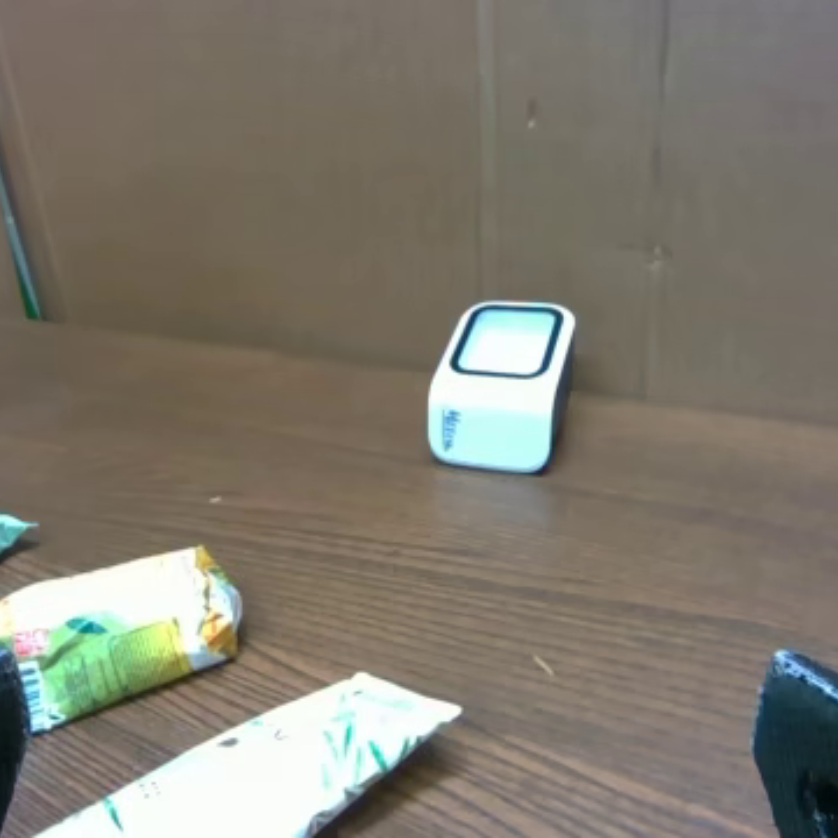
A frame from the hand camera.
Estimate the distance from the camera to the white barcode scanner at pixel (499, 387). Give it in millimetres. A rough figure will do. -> 523 millimetres.
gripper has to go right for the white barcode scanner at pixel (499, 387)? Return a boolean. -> True
